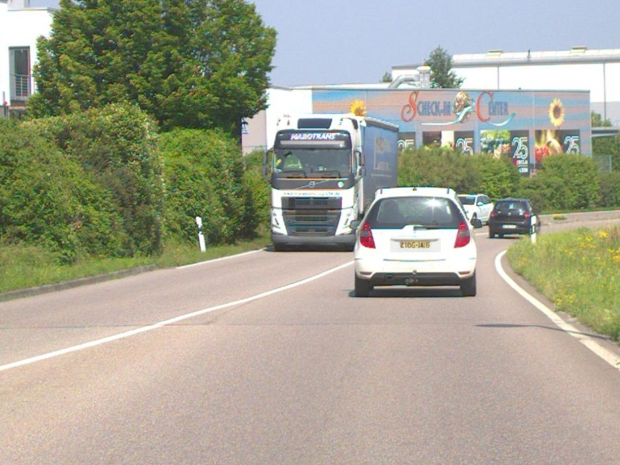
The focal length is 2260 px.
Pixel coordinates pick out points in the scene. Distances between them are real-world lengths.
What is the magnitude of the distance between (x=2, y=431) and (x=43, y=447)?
1.03m

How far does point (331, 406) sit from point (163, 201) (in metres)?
35.1

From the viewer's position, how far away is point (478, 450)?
12709 millimetres

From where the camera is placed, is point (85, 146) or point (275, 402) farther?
point (85, 146)

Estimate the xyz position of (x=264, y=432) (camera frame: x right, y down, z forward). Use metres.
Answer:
(-0.28, 1.21, 13.78)

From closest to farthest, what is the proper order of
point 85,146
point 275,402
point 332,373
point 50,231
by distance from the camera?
point 275,402 < point 332,373 < point 50,231 < point 85,146

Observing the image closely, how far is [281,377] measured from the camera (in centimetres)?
1804

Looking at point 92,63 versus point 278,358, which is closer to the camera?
point 278,358

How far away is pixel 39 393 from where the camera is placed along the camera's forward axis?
16.7 metres

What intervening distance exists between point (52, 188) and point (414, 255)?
13.0 m

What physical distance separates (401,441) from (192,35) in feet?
180

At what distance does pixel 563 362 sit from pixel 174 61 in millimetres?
48052

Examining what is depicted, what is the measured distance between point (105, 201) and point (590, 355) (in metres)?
27.8

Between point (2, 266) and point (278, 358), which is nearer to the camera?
point (278, 358)

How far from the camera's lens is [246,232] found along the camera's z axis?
6645 centimetres

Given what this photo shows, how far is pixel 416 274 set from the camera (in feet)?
103

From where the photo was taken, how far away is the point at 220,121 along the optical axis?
67207 millimetres

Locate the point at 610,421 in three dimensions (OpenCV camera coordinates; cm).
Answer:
(190, 119, 1433)

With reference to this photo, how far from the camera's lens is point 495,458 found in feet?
40.5

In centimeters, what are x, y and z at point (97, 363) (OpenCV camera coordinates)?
(-184, 114, 1962)

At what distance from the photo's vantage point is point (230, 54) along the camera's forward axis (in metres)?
68.0

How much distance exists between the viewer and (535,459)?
12323 millimetres

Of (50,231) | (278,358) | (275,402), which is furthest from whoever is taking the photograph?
(50,231)
